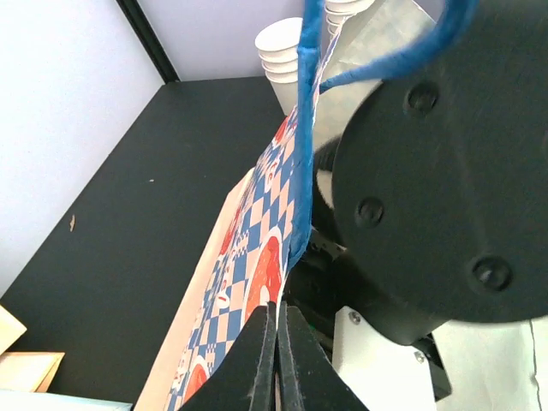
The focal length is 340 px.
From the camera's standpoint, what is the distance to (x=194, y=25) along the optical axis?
741mm

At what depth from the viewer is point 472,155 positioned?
0.223ft

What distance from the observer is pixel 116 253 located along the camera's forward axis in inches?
21.16

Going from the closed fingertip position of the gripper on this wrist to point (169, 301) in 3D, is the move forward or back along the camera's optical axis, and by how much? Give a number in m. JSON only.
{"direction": "forward", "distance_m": 0.362}

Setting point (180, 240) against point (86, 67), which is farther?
point (86, 67)

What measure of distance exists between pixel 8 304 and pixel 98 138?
35.1 centimetres

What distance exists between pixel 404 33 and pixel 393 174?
5.87 inches

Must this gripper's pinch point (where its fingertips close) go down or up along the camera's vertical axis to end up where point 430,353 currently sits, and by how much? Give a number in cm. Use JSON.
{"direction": "down", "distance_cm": 4.1}

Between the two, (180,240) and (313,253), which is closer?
(313,253)

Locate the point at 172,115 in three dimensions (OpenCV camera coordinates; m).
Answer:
(-0.227, -0.204, 0.739)

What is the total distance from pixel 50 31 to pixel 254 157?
43.4cm

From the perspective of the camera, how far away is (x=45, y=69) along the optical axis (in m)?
0.59

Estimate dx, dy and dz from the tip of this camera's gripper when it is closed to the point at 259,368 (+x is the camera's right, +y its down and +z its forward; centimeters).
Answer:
(-0.3, -0.4, -3.6)

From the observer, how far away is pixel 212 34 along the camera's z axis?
0.75 m

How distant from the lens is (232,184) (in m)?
0.56

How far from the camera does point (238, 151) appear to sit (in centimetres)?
60.6

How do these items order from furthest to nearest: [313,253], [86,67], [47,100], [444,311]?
[86,67] → [47,100] → [313,253] → [444,311]

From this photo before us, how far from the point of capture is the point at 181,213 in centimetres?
55.2

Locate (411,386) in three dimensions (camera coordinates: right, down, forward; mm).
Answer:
(58, 76, 142)

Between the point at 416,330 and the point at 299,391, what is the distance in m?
0.11

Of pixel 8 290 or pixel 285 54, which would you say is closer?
pixel 285 54

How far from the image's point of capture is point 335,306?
156mm

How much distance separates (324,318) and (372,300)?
0.02 meters

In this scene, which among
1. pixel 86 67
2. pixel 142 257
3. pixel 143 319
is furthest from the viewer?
pixel 86 67

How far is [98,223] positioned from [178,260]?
7.98 inches

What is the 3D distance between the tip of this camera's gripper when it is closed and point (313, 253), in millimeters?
83

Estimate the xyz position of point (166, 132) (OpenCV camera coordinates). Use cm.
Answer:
(-22.9, -15.9, 70.6)
